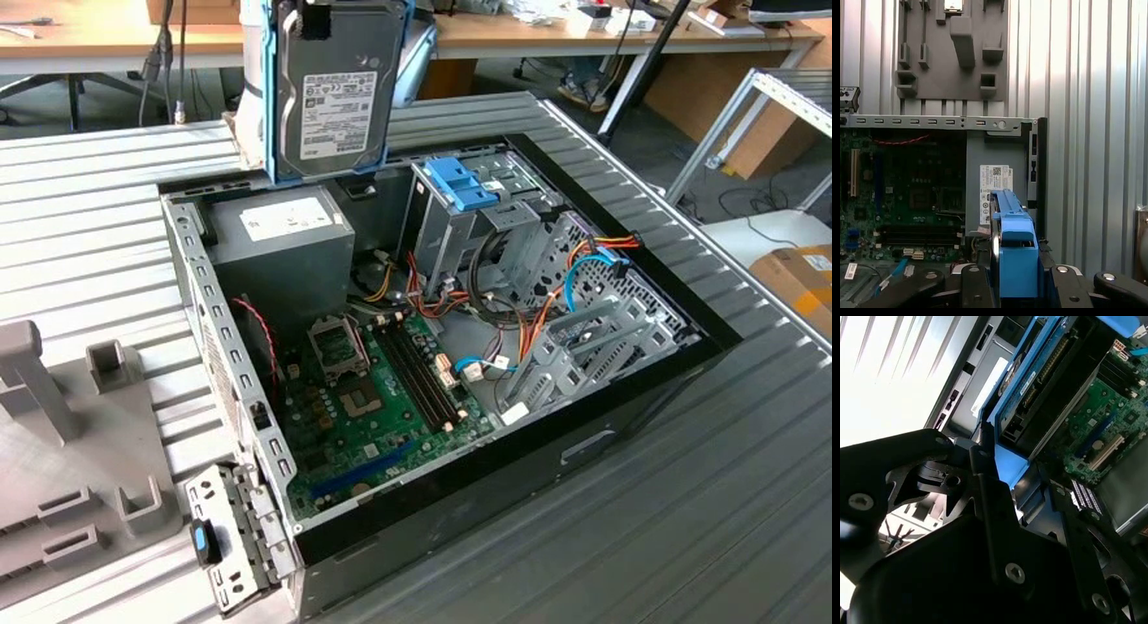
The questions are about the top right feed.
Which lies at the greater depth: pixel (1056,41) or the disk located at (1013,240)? That's pixel (1056,41).
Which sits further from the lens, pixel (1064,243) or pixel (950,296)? Pixel (1064,243) is farther.
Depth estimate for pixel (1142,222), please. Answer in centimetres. I'd estimate 48.6 centimeters.
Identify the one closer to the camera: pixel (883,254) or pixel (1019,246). Going with pixel (1019,246).
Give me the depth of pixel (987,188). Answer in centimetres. 32.7 centimeters from the camera.
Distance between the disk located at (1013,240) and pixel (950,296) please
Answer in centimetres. Around 4.6 centimeters, point to point.
